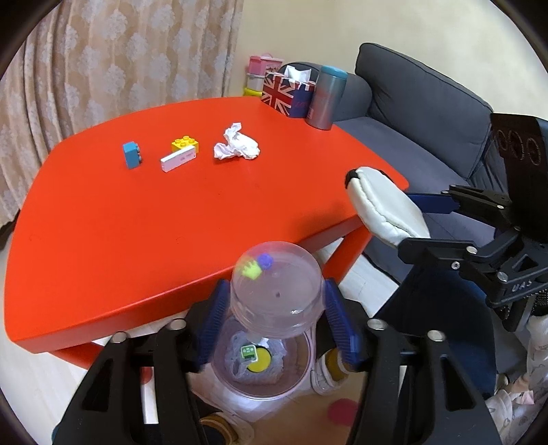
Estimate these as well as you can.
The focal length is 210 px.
distance camera to the spot at [235, 155]: 291 mm
the spot at [324, 370] depth estimate: 462 mm
closer to viewer the spot at [357, 343] vs the spot at [225, 241]: The spot at [357, 343]
depth order the spot at [226, 84] vs the spot at [384, 346] - farther: The spot at [226, 84]
the spot at [324, 370] / the spot at [225, 241] distance: 479 mm
distance camera to the spot at [369, 293]: 730 mm
Distance (the spot at [369, 293], the spot at [384, 346]): 767 mm
d(the spot at [226, 84], the spot at [235, 155]): 1276 mm
